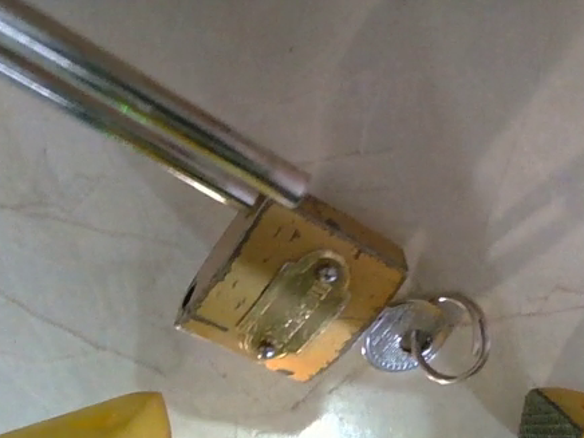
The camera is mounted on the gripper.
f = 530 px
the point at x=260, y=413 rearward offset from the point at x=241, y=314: 2.6 centimeters
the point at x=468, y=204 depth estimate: 8.8 centimeters
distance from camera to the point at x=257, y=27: 9.3 centimeters
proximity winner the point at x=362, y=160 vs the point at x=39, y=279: The point at x=362, y=160
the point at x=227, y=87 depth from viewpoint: 9.7 centimeters
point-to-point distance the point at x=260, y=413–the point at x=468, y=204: 5.8 centimeters
